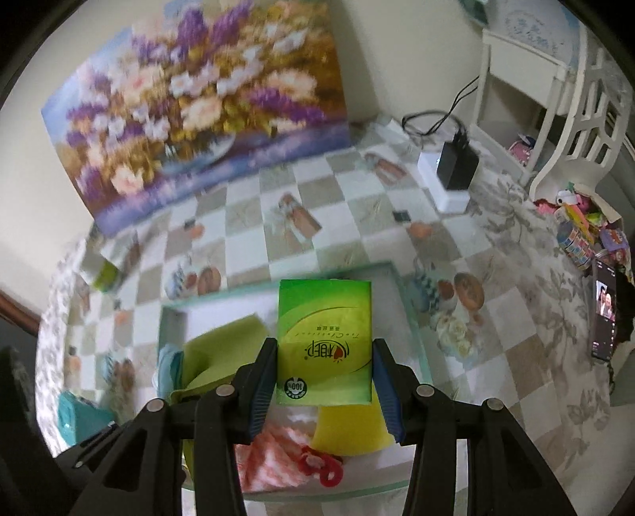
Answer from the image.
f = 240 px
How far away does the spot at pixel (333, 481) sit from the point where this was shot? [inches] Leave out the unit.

6.1

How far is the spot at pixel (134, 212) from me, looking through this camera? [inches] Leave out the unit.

15.7

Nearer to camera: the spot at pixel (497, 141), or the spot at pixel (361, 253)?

spot at pixel (361, 253)

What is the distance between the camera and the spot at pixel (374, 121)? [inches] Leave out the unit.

17.4

